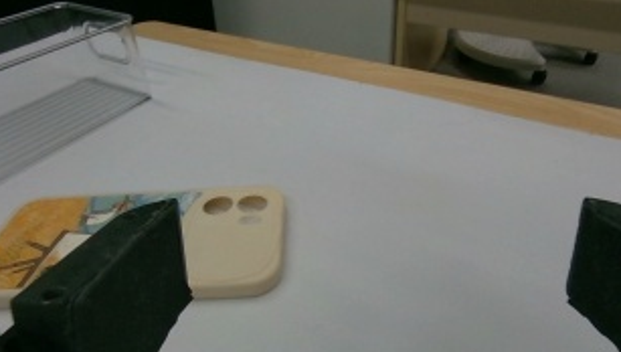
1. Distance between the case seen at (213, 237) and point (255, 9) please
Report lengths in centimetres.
157.5cm
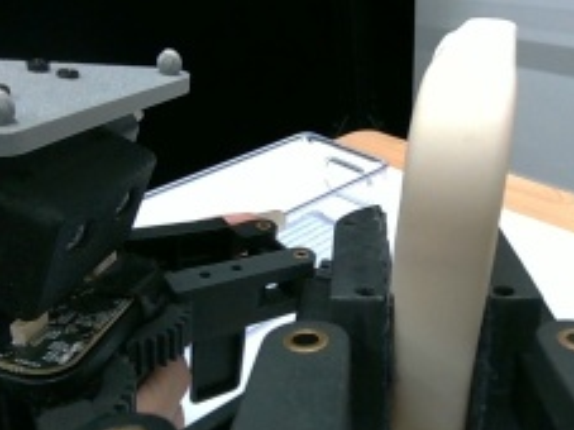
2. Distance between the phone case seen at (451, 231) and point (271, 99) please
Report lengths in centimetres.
152.1cm
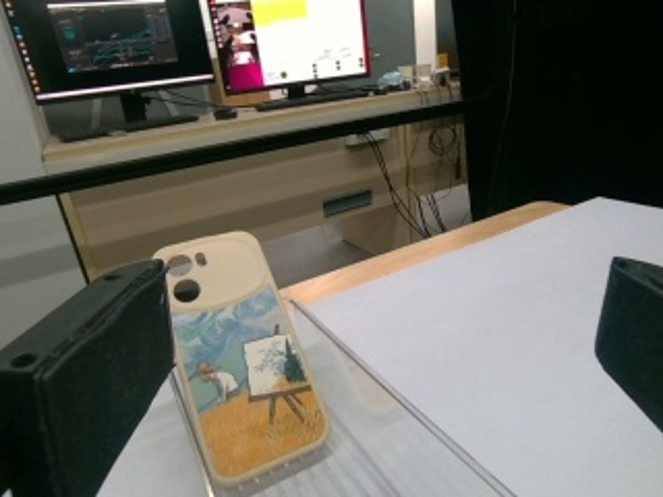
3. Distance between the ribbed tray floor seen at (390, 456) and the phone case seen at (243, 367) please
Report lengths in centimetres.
11.0cm
